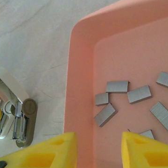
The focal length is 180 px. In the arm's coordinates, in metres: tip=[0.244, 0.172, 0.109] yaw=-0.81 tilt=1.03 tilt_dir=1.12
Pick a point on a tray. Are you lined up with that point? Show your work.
Tray: pixel (76, 72)
Going straight down, the gripper lands at: (151, 151)
Error right in the picture ≈ -0.064 m
Error up in the picture ≈ 0.083 m
Picture right, in the arm's axes = (cos(yaw), sin(yaw)) = (cos(-0.81), sin(-0.81)) = (0.689, -0.724)
Picture up, in the arm's axes = (-sin(yaw), cos(yaw)) = (0.724, 0.689)
Move = error right × picture right + error up × picture up = -0.064 × (0.689, -0.724) + 0.083 × (0.724, 0.689) = (0.016, 0.104) m
Goal = tip + move = (0.244, 0.172) + (0.016, 0.104) = (0.260, 0.276) m
Length of the move = √(0.016² + 0.104²) = 0.105 m
Lined up (within 0.02 m)? 0.105 ≥ 0.02, so no
